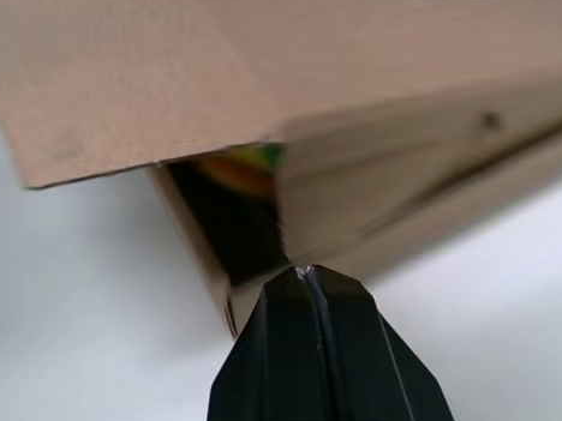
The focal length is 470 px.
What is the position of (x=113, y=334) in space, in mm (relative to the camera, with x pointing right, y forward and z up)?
(-59, 161, -43)

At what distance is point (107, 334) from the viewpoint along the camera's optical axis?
16.1 cm

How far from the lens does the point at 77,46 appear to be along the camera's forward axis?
8.4 cm

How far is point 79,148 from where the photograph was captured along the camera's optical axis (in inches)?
2.67

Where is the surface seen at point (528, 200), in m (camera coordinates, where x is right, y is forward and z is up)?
(0.098, 0.189, 0.004)

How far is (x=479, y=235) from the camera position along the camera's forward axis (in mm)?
182

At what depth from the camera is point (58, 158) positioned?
66mm

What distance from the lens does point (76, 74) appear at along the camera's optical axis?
0.08 meters

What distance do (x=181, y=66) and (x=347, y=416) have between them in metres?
0.06

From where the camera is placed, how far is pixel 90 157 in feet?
0.22

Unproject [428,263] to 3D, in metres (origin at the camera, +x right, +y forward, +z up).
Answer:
(0.054, 0.175, -0.020)

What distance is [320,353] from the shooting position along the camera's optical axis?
0.07 m

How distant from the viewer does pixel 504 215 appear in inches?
7.32
